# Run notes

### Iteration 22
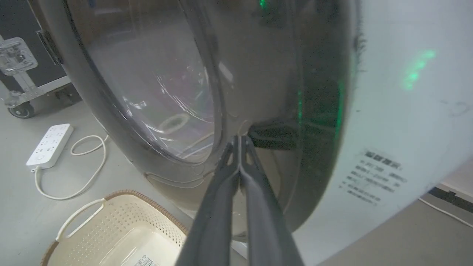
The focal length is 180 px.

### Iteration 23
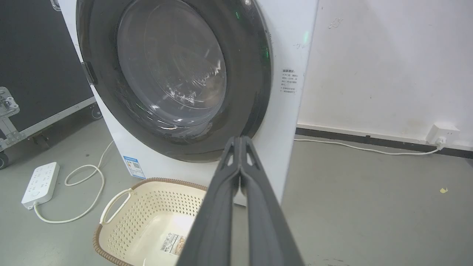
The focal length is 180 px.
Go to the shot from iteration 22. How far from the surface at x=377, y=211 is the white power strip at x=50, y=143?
~42.6 inches.
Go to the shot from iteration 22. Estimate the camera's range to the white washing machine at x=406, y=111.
~3.5 inches.
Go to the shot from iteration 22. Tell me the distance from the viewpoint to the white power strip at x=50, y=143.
~29.0 inches.
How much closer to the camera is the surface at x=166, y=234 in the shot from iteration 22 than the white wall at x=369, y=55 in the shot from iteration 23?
8.9 inches.
